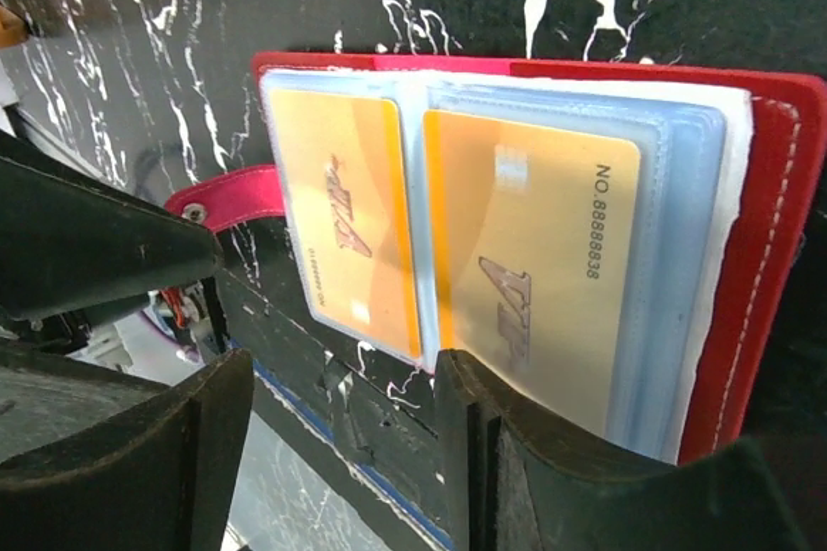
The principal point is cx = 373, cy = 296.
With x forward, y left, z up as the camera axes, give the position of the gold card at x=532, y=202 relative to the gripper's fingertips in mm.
-29, -42, 37

